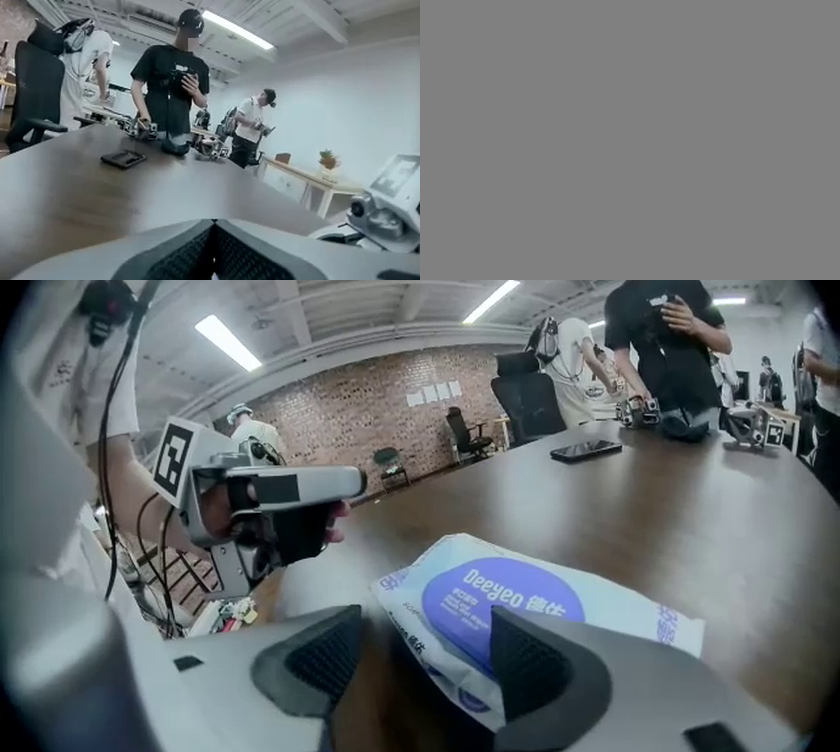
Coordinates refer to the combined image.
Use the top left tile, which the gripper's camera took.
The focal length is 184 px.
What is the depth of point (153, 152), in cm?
70.5
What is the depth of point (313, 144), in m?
2.56
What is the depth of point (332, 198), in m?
1.93
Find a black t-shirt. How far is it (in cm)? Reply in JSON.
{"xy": [171, 90], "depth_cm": 107.5}
